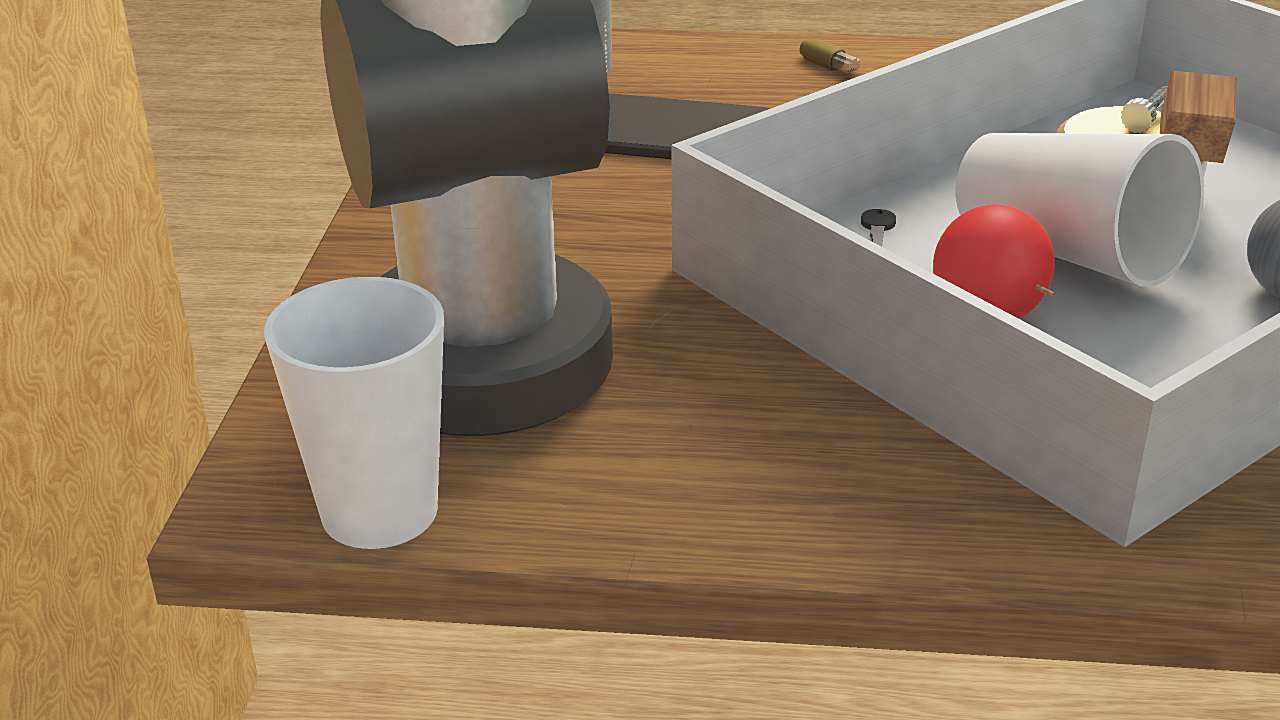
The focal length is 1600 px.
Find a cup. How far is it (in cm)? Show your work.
Location: (366, 408)
Opposite edges: (354, 277), (354, 546)
Size in pixels = 546 − 277 = 269 px
True size ≈ 11.4 cm
Distance from the camera = focal length × true size / size in pixels = 1600 × 11.4 / 269 = 67.8 cm
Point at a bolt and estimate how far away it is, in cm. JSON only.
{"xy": [1142, 112], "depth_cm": 90.6}
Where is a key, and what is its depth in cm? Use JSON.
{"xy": [878, 223], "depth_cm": 89.5}
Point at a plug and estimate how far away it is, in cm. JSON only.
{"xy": [828, 56], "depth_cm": 108.3}
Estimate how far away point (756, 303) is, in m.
0.817
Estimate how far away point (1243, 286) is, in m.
0.840
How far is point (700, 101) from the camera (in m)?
1.031
